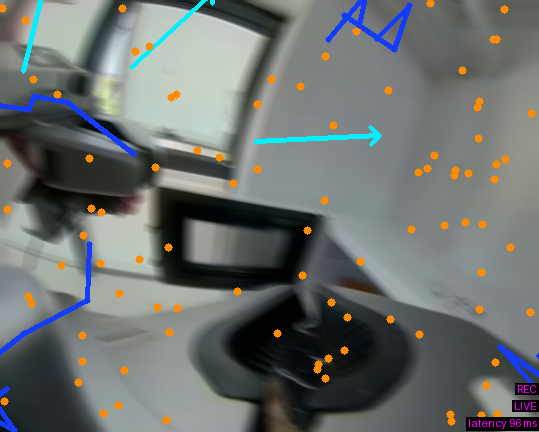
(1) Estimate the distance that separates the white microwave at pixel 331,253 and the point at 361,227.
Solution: 13.9cm
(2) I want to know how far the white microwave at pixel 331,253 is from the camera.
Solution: 46.3cm
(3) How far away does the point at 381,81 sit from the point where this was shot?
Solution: 56.9cm
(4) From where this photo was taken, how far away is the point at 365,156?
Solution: 74.5cm
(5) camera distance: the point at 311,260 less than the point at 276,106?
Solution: Yes
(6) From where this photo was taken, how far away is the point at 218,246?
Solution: 38.7cm
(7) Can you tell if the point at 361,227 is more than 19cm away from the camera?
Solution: Yes
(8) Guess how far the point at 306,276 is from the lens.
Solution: 45.1cm
